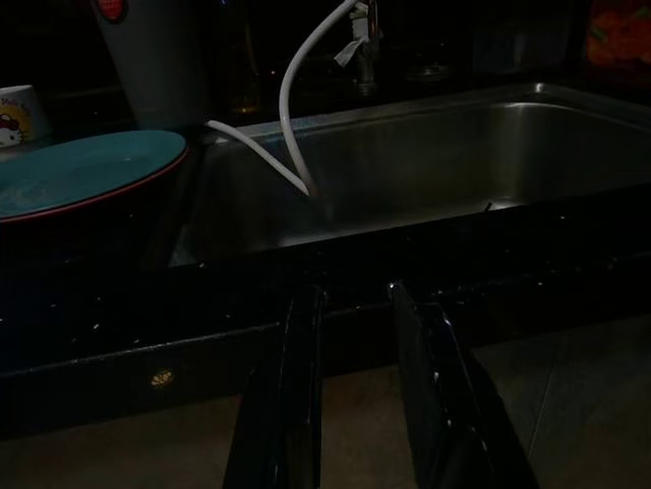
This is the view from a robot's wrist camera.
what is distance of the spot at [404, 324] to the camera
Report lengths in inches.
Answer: Close to 3.8 inches.
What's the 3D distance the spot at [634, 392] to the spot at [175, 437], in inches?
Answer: They're about 13.3 inches apart.
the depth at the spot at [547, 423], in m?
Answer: Close to 0.322 metres.
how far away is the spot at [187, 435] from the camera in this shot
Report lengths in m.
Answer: About 0.268 metres from the camera.
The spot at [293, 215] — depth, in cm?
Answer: About 67.0 centimetres.
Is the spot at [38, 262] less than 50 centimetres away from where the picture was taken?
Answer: yes
